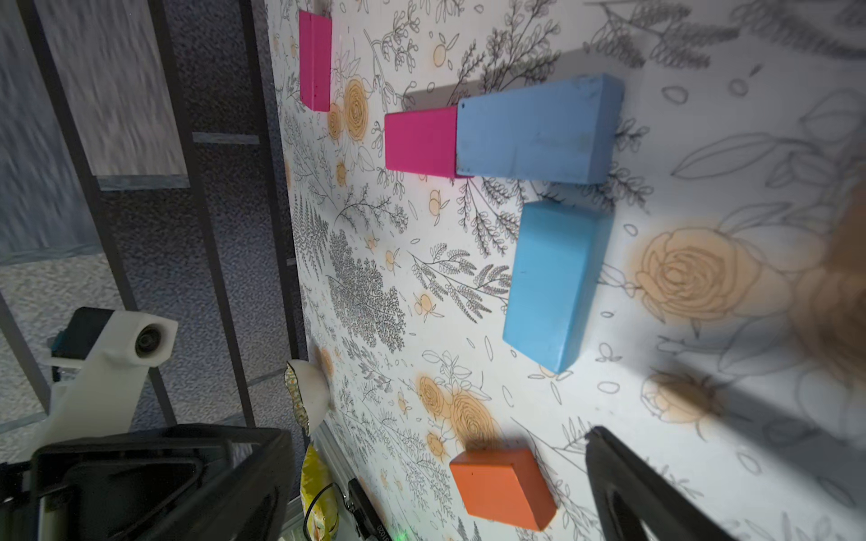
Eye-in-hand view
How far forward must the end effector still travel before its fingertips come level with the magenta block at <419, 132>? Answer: 10.7cm.
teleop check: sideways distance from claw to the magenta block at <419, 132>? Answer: 1.0cm to the left.
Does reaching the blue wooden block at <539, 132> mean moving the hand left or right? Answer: Right.
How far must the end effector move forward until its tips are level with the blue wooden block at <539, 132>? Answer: 5.5cm.
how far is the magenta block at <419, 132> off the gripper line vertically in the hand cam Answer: 7.9cm up.
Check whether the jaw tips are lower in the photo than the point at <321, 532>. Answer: No.
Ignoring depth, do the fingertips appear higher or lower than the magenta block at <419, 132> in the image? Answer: Lower.
